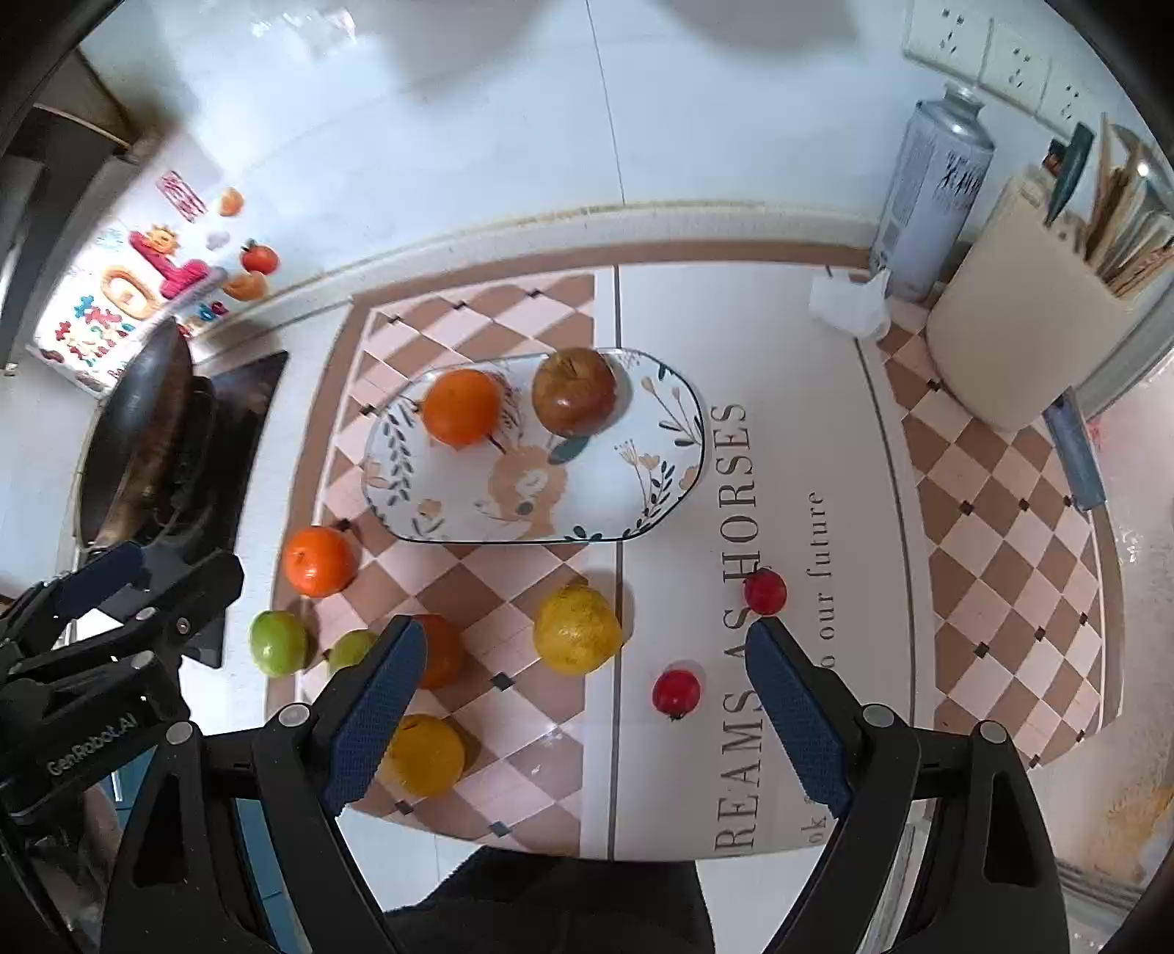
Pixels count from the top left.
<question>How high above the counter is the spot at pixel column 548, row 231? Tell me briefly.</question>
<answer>It's 0.032 m up.</answer>
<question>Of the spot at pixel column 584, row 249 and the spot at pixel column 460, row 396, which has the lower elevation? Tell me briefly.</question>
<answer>The spot at pixel column 584, row 249 is lower.</answer>
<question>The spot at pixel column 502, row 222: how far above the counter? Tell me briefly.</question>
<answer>It's 0.046 m up.</answer>
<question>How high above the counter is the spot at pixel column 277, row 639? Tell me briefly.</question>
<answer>It's 0.042 m up.</answer>
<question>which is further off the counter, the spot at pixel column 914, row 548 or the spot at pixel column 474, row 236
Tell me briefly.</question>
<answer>The spot at pixel column 474, row 236 is higher.</answer>
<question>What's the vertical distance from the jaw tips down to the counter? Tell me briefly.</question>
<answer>I'd estimate 0.190 m.</answer>
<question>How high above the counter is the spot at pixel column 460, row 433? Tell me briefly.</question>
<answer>Its height is 0.040 m.</answer>
